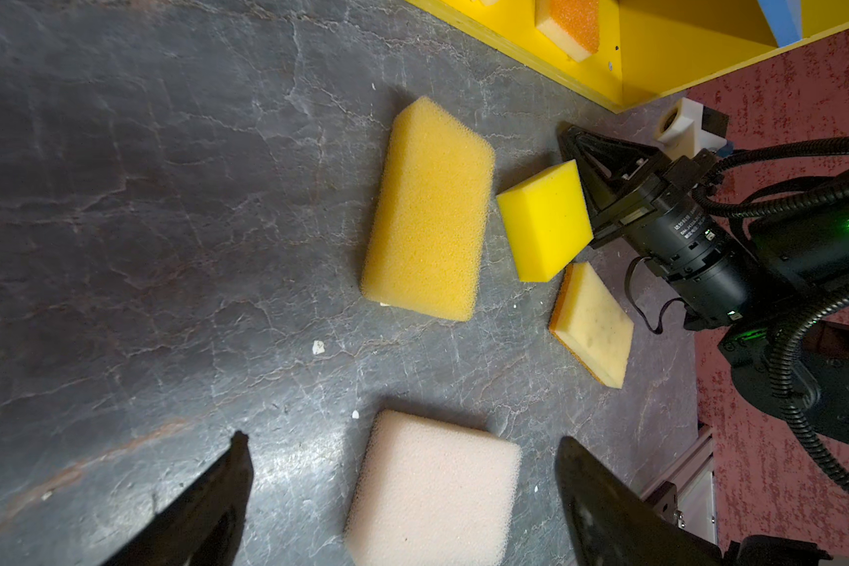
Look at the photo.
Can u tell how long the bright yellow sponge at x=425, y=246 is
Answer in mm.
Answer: 111 millimetres
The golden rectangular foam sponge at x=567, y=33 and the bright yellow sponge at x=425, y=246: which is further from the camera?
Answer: the golden rectangular foam sponge
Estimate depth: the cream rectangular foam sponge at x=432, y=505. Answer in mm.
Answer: 186 millimetres
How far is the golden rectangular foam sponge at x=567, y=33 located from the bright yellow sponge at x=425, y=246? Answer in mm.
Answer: 235 millimetres
